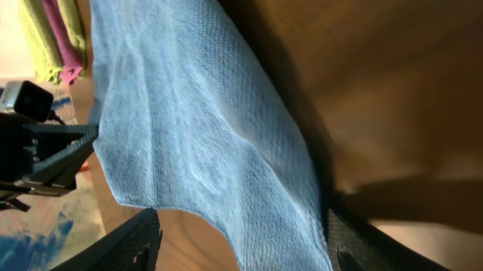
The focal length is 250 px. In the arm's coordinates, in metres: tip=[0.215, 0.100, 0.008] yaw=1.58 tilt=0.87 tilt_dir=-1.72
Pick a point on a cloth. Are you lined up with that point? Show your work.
Cloth: at (200, 147)
Where the gripper would land, going straight down: (280, 201)
Error right in the image ≈ -0.059 m
Error up in the image ≈ 0.011 m
Image right, in the arm's axes = (cos(yaw), sin(yaw)) = (cos(1.58), sin(1.58)) = (-0.009, 1.000)
Image up, in the arm's axes = (-sin(yaw), cos(yaw)) = (-1.000, -0.009)
Move = error right · image right + error up · image up = -0.059 · (-0.009, 1.000) + 0.011 · (-1.000, -0.009) = (-0.010, -0.059) m
Goal = tip + move = (0.215, 0.100) + (-0.010, -0.059) = (0.205, 0.041) m
Distance to move = √((-0.010)² + (-0.059)²) = 0.060 m
Lined up (within 0.02 m)? 0.060 ≥ 0.02, so no
